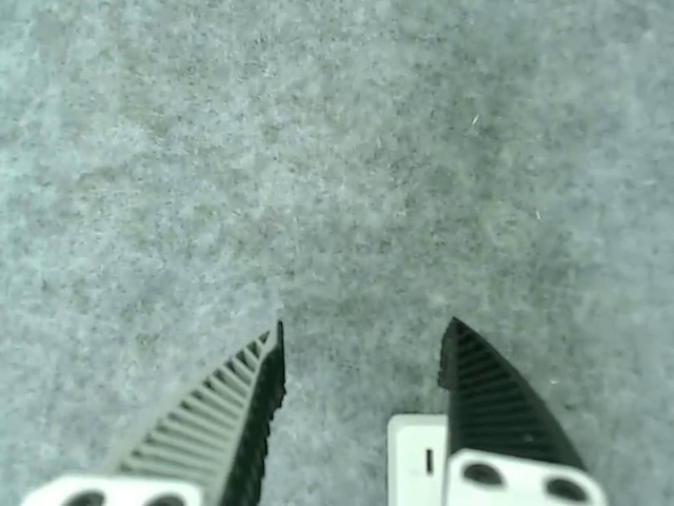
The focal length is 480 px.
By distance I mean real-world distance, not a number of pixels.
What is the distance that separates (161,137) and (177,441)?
107 millimetres

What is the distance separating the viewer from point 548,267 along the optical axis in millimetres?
158

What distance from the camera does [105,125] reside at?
0.162 meters

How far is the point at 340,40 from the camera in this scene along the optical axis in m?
0.164

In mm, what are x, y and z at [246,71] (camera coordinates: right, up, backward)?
(-28, 61, -163)

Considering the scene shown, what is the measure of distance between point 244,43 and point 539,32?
103 mm

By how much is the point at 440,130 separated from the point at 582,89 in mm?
52

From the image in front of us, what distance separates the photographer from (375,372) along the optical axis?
0.154 m

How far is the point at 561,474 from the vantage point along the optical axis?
3.07 inches

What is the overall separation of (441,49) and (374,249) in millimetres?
74

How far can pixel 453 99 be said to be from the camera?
16.5cm

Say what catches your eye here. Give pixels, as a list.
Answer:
- outlet strip (414, 461)

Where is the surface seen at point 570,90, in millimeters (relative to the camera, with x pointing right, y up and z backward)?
(83, 55, -166)

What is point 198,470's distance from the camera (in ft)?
0.274

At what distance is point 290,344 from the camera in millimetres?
155
